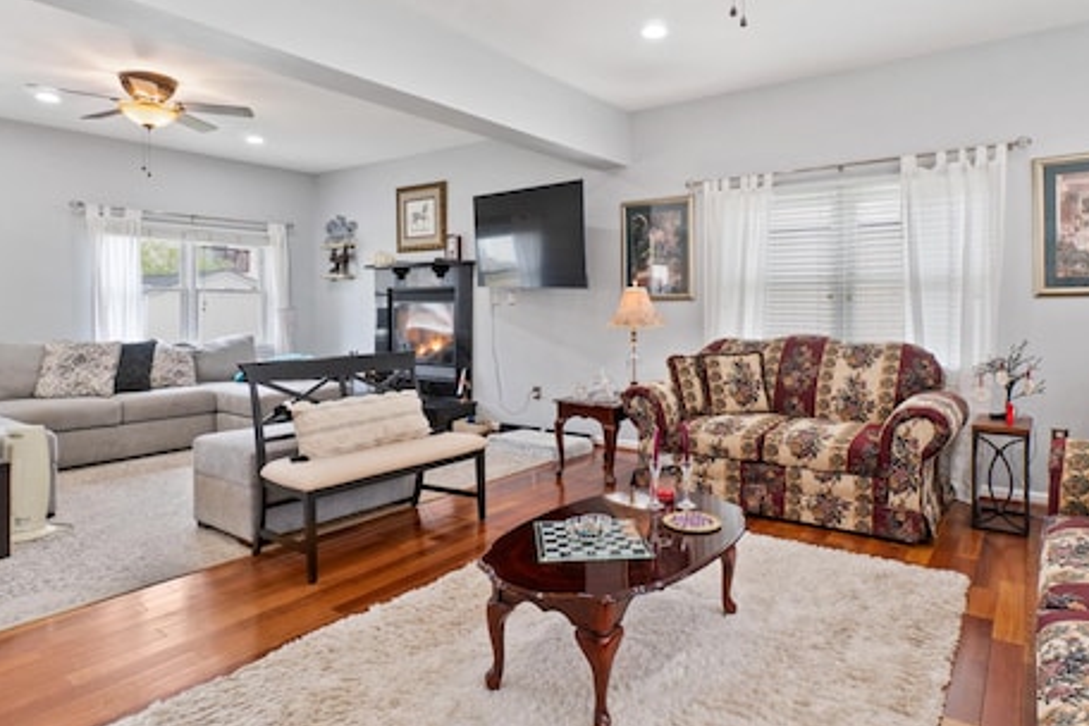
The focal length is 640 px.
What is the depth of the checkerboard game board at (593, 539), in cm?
213.1
